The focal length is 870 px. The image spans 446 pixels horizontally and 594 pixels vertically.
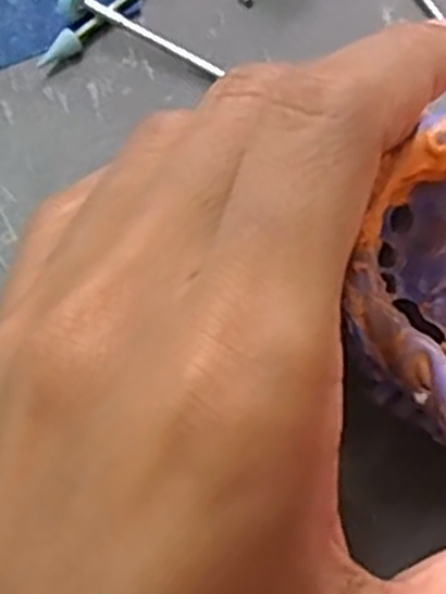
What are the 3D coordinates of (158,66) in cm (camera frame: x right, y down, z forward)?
(-1.5, -5.3, 20.4)

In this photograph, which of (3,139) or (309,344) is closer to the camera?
(309,344)

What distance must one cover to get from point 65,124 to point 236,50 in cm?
4.3

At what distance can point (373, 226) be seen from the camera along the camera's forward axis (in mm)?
158

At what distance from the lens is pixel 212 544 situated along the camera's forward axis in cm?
10.7

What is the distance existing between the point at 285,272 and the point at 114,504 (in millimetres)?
37

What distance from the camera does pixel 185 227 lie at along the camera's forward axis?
12.4 cm

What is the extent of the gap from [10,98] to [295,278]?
0.12m

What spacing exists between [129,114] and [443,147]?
0.248 ft

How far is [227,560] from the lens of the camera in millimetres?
108

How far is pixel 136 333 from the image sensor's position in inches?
4.55

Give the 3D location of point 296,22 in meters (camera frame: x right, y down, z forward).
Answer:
(0.017, -0.064, 0.206)

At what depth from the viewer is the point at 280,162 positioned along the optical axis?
0.12 metres

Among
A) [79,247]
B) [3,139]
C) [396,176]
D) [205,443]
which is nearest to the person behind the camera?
[205,443]

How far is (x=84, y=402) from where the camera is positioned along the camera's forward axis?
0.377 ft

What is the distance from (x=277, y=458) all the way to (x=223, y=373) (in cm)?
1.3

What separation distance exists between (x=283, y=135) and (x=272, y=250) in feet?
0.05

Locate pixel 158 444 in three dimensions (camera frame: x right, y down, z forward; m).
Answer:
(-0.008, 0.018, 0.107)

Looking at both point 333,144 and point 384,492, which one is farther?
point 384,492

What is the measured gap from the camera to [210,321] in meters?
0.11

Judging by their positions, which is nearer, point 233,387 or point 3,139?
point 233,387

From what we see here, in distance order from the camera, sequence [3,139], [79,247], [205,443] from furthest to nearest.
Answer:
1. [3,139]
2. [79,247]
3. [205,443]

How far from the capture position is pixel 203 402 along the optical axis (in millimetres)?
106
